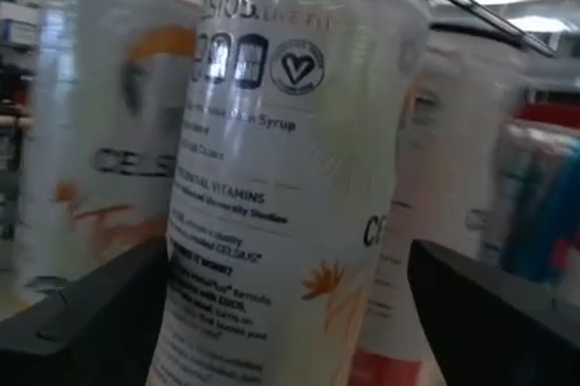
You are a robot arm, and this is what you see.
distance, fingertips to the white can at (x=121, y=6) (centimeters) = 8.3
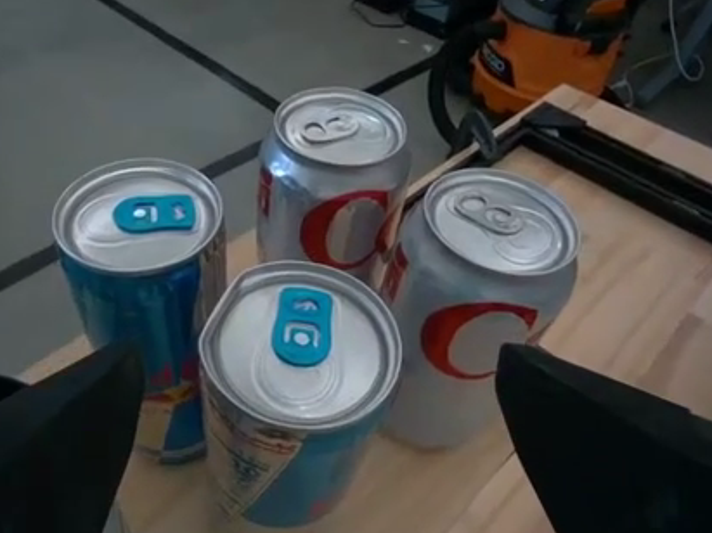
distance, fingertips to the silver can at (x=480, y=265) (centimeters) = 8.9
